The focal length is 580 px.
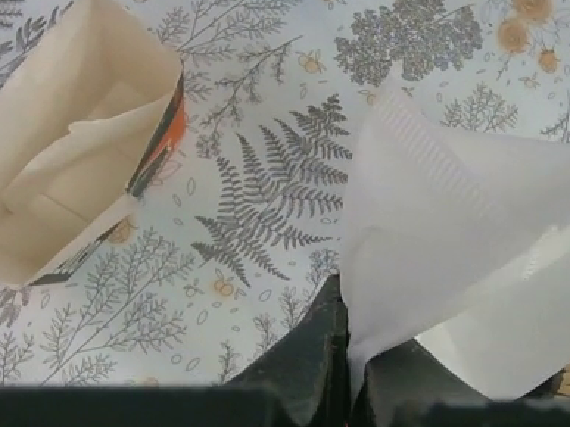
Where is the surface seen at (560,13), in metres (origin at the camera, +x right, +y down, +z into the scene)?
(0.245, -0.178, 0.486)

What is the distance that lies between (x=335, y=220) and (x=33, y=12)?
0.251 metres

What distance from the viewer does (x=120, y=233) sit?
0.403 m

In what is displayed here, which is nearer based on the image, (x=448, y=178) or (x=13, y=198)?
(x=448, y=178)

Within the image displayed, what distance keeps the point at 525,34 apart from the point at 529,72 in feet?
0.113

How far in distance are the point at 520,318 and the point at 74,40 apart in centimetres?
24.9

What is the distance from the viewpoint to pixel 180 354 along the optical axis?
399 mm

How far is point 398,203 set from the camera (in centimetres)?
13.4

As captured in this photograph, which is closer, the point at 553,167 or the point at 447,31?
the point at 553,167

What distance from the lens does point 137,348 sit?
0.396 metres

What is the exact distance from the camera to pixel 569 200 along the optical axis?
0.118m

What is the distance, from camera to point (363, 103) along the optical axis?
0.444 m

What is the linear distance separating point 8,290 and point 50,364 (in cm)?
5.4

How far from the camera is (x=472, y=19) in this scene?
0.469m

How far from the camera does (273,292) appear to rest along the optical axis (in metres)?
0.415

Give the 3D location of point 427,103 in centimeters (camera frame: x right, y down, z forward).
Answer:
(11.5, -8.8, 45.3)

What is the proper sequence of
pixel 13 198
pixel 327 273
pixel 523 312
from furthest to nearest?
pixel 327 273 > pixel 13 198 > pixel 523 312

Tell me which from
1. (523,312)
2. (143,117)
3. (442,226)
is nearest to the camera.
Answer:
(442,226)

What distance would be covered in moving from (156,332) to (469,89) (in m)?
0.305

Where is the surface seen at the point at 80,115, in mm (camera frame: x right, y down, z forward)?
(-125, -60, 372)

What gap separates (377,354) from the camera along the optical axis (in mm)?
92

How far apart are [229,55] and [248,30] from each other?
2.5cm
